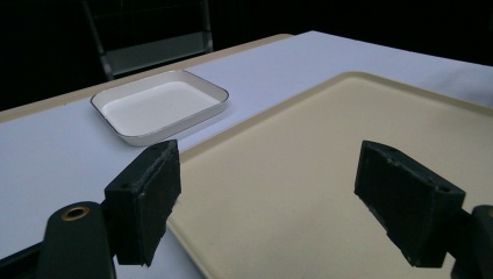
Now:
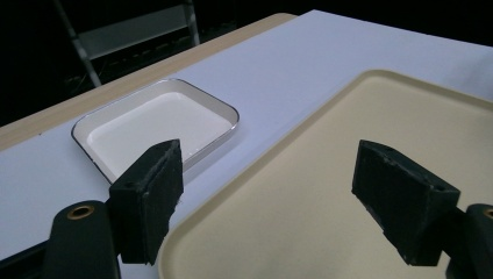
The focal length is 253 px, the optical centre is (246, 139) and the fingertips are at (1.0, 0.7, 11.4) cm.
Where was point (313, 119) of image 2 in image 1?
[291, 101]
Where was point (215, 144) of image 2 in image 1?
[204, 114]
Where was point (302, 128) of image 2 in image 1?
[281, 107]
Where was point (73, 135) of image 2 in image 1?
[92, 102]
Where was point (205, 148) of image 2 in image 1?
[194, 115]
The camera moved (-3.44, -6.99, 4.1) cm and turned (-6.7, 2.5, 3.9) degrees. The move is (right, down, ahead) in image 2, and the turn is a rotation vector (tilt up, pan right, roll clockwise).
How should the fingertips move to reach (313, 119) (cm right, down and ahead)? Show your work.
In image 1: (291, 101)
Lens distortion: small
Corrected for the turn = (291, 101) rotated by (6.7, -2.5, -3.9) degrees = (277, 68)
Disparity in y = 68 - 119 = -51 px
Pixels from centre = 68 - 139 = -71 px
Depth = (focal length * move down - pixels from centre * move ahead) / disparity = (253 * (-6.99) - (-71) * 4.1) / (-51) = (-1768.47 - (-291.1)) / (-51) = -1477.37 / (-51) = 29.0 cm
Right of the camera = (x - centre x) * depth / focal length = (313 - 246) * 29.0 / 253 = 7.7 cm
Down from the camera = (y - centre y) * depth / focal length = (119 - 139) * 29.0 / 253 = -2.3 cm
Offset = (right, down, depth) - fingertips = (7.7, -2.3, 29.0) - (1.0, 0.7, 11.4) = (6.7, -3.0, 17.6) cm
Is that point where the fingertips would close? no
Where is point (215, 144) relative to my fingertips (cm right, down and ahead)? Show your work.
In image 1: (204, 114)
Lens distortion: small
Corrected for the turn = (204, 114) rotated by (6.7, -2.5, -3.9) degrees = (189, 87)
Disparity in y = 87 - 144 = -57 px
Pixels from centre = 87 - 139 = -52 px
Depth = (focal length * move down - pixels from centre * move ahead) / disparity = (253 * (-6.99) - (-52) * 4.1) / (-57) = (-1768.47 - (-213.2)) / (-57) = -1555.27 / (-57) = 27.3 cm
Right of the camera = (x - centre x) * depth / focal length = (215 - 246) * 27.3 / 253 = -3.3 cm
Down from the camera = (y - centre y) * depth / focal length = (144 - 139) * 27.3 / 253 = 0.5 cm
Offset = (right, down, depth) - fingertips = (-3.3, 0.5, 27.3) - (1.0, 0.7, 11.4) = (-4.3, -0.2, 15.9) cm
Is that point where the fingertips would close? no
